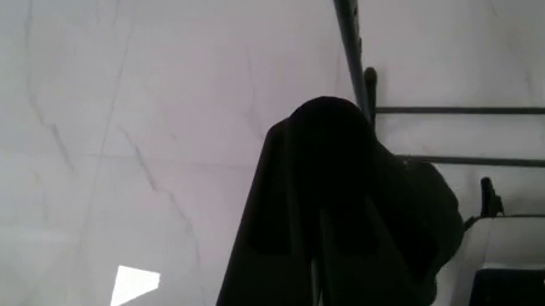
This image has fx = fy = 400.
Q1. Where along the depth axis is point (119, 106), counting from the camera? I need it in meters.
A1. 1.37 meters

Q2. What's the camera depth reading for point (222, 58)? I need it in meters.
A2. 1.32 meters

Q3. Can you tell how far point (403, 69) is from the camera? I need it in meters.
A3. 1.17 meters

